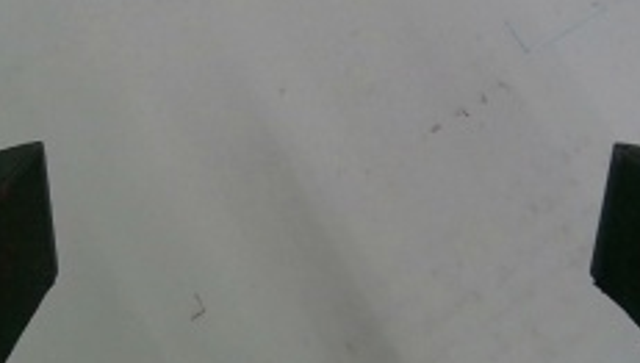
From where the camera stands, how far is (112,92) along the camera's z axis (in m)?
0.215

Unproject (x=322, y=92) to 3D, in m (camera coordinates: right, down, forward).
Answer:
(0.001, -0.033, 0.220)

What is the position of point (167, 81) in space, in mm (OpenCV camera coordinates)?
(-56, -37, 217)

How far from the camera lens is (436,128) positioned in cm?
22.1

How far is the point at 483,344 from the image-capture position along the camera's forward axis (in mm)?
214

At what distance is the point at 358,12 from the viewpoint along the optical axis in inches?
8.82

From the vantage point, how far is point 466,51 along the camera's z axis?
22.5 centimetres

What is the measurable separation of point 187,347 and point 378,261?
72mm

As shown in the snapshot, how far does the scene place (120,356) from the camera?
206 mm

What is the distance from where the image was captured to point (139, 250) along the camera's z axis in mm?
210

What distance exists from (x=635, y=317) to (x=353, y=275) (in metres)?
0.124

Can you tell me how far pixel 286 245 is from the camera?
214 millimetres

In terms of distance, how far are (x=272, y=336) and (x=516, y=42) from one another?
0.138 m

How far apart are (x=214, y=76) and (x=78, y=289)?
90 mm

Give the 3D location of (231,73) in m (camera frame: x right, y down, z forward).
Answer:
(-0.033, -0.040, 0.218)

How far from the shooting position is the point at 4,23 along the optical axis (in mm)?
215

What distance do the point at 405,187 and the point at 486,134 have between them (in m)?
0.035

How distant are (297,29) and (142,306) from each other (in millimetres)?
114
